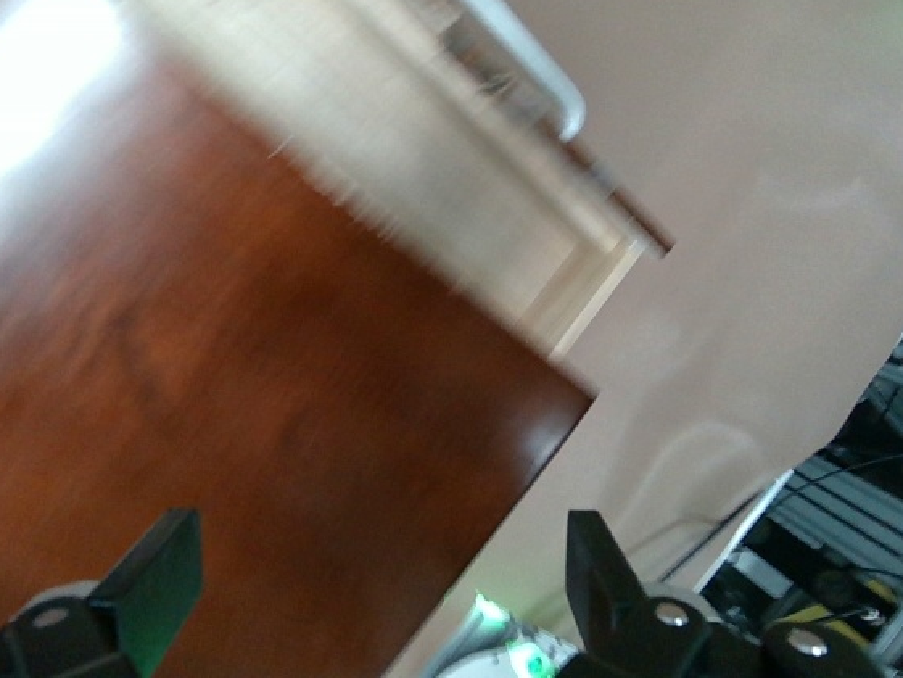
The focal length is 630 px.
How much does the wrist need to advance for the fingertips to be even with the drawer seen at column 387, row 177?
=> 22.8 centimeters
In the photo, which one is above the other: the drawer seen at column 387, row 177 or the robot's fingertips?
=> the drawer seen at column 387, row 177
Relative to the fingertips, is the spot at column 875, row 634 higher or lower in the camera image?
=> lower
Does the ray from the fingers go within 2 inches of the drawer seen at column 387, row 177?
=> no
